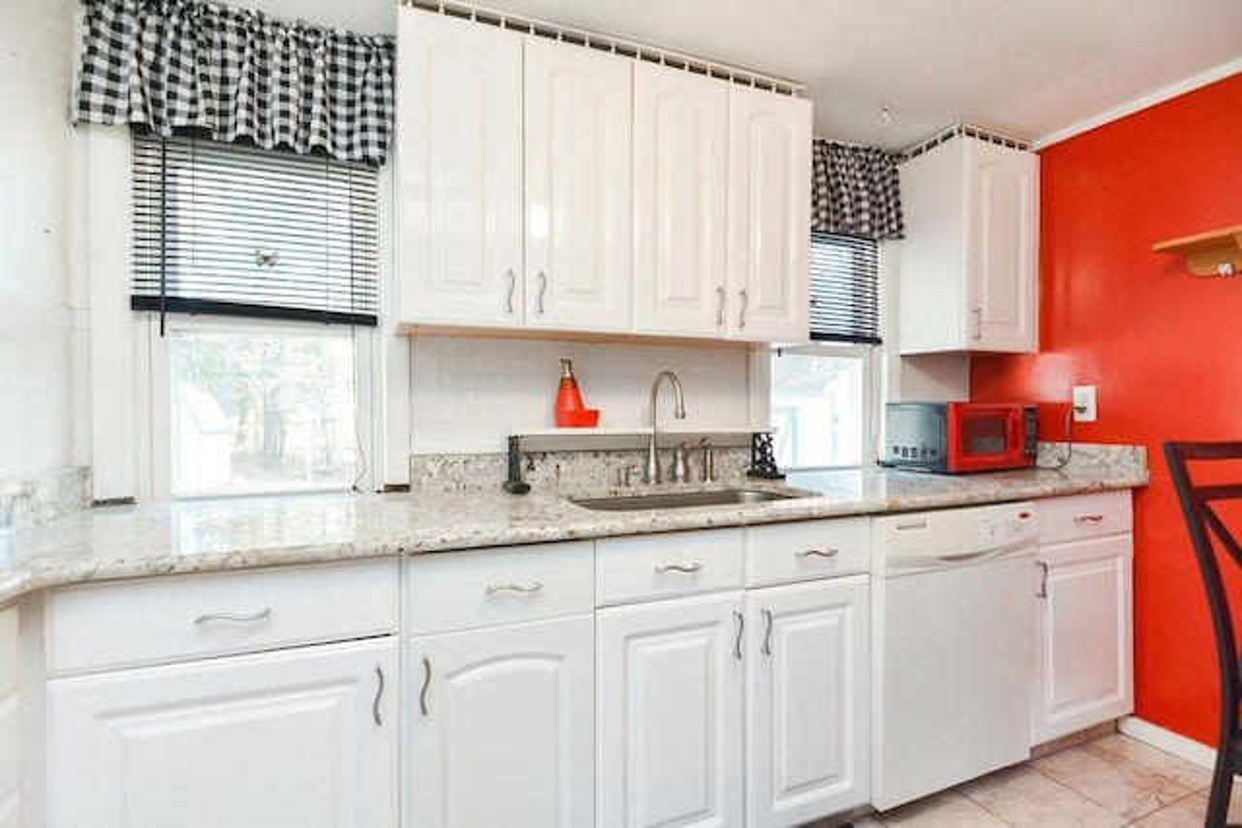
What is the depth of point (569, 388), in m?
1.950
